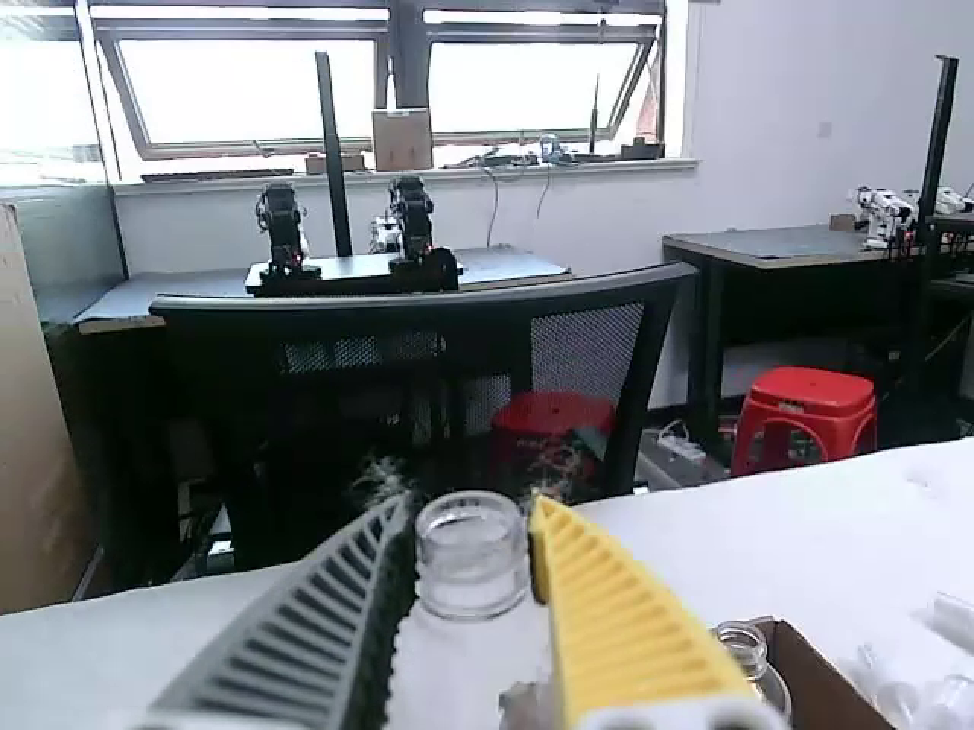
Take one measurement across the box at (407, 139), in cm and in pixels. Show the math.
Physical size ≈ 18.1 cm
Opposite edges: (373, 141), (431, 139)
Size in the image = √((431 − 373)² + (141 − 139)²) = 58 px
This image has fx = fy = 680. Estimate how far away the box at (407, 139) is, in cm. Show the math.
Distance from the camera = focal length × physical size / size in the image = 680 × 18.1 / 58 = 212.2 cm
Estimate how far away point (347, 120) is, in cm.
218.8
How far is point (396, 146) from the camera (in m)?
2.165
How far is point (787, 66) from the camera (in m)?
2.258
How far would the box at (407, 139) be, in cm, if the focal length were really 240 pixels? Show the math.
Distance from the camera = focal length × physical size / size in the image = 240 × 18.1 / 58 = 74.9 cm
